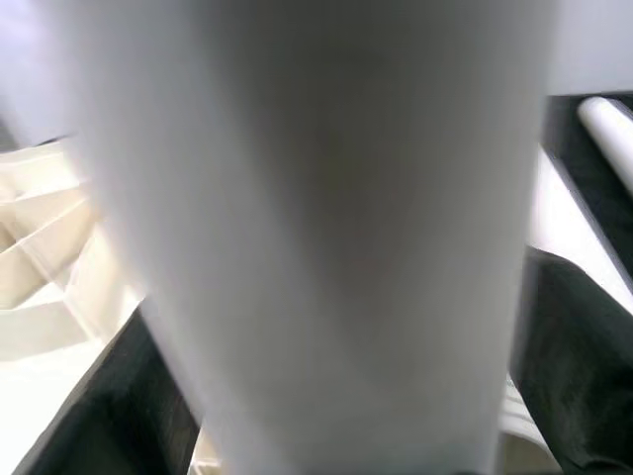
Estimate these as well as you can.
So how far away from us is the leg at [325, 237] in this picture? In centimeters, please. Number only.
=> 4.4
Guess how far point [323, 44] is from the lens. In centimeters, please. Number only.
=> 3.4
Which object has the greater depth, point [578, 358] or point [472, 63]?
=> point [578, 358]
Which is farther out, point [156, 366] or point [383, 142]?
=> point [156, 366]
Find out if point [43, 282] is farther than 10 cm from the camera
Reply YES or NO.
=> YES
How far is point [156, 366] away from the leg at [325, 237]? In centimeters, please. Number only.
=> 4.0
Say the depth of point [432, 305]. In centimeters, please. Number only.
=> 5.4
